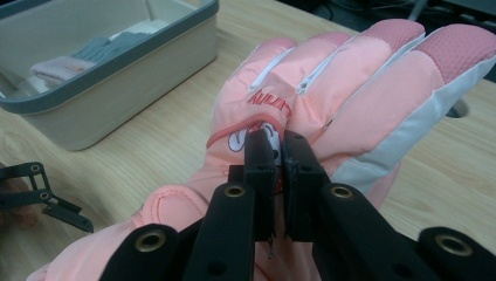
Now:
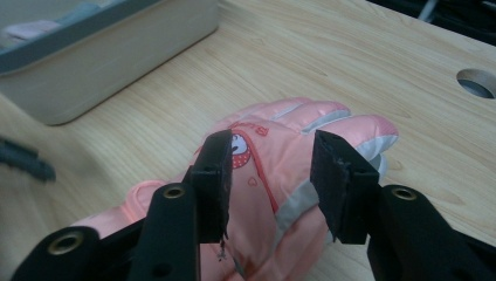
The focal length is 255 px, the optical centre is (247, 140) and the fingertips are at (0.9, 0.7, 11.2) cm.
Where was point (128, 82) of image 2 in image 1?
[139, 109]
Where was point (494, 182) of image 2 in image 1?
[456, 191]
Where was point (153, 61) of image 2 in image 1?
[162, 90]
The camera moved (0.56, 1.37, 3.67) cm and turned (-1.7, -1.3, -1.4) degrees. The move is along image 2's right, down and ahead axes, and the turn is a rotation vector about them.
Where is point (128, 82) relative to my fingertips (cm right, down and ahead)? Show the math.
In image 1: (139, 109)
Lens distortion: small
With the camera's turn undone = (139, 109) rotated by (1.7, 1.3, 1.4) degrees = (146, 99)
Parallax in x = 146 - 128 = 18 px
Pixels from centre = 146 - 247 = -101 px
Depth = (focal length · move right - pixels from centre · move ahead) / parallax = (255 · 0.56 - (-101) · 3.67) / 18 = (142.8 - (-370.67)) / 18 = 513.47 / 18 = 28.5 cm
Right of the camera ≈ -13.5 cm
Down from the camera ≈ -6.5 cm
Offset = (right, down, depth) - fingertips = (-13.5, -6.5, 28.5) - (0.9, 0.7, 11.2) = (-14.4, -7.2, 17.3) cm
Would closing now pinch that exact spot? no
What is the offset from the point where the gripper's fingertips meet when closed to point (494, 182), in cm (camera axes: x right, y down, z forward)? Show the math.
In image 1: (456, 191)
Lens distortion: small
With the camera's turn undone = (456, 191) rotated by (1.7, 1.3, 1.4) degrees = (463, 189)
Parallax in x = 463 - 494 = -31 px
Pixels from centre = 463 - 247 = 216 px
Depth = (focal length · move right - pixels from centre · move ahead) / parallax = (255 · 0.56 - 216 · 3.67) / (-31) = (142.8 - 792.72) / (-31) = -649.92 / (-31) = 21.0 cm
Right of the camera ≈ 20.5 cm
Down from the camera ≈ 3.5 cm
Offset = (right, down, depth) - fingertips = (20.5, 3.5, 21.0) - (0.9, 0.7, 11.2) = (19.6, 2.8, 9.8) cm
Would closing now pinch that exact spot? no
